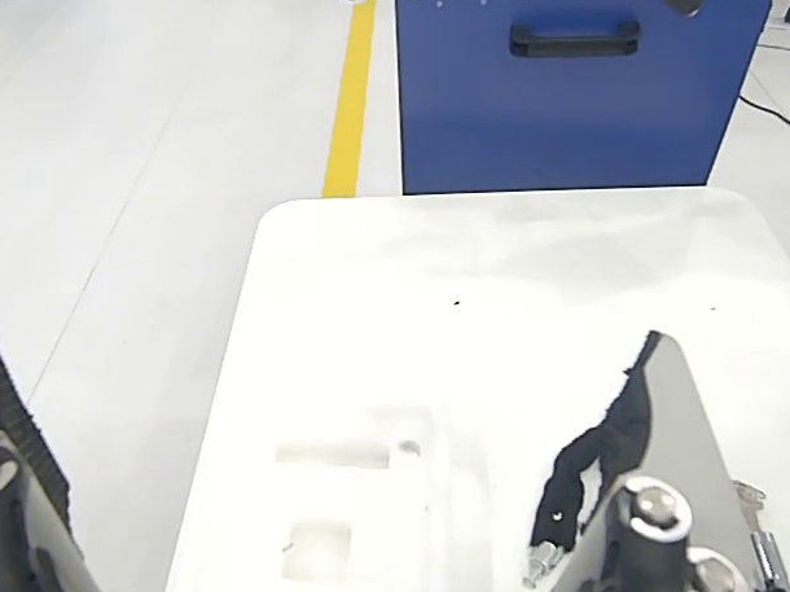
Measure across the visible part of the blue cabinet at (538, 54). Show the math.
True size ≈ 40.5 cm
Edges: (397, 59), (756, 48)
Size in pixels = √((756 − 397)² + (59 − 48)²) = 359 px
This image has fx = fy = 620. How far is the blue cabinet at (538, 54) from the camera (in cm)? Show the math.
Depth = focal length × true size ÷ size in pixels = 620 × 40.5 ÷ 359 = 69.9 cm
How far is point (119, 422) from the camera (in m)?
1.345
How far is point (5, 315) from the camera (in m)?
1.621
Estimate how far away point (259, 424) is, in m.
0.549
